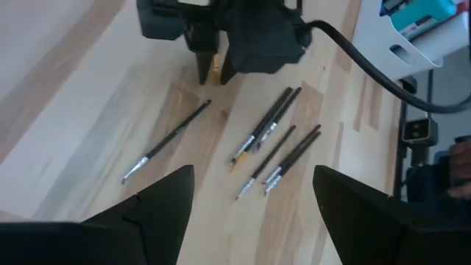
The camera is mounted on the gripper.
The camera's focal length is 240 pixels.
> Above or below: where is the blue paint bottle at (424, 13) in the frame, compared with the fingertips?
above
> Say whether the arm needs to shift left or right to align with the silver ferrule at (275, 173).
right
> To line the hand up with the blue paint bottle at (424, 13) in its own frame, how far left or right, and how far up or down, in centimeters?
26.5 centimeters to the right, then 10.5 centimeters up
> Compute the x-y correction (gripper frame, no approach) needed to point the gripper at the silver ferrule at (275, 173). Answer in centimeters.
4.0 centimeters to the right, then 10.0 centimeters down
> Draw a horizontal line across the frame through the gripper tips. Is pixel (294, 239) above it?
no
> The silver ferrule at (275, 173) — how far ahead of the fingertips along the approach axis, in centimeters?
18.2 centimeters
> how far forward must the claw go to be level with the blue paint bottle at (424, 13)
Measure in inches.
11.5 inches
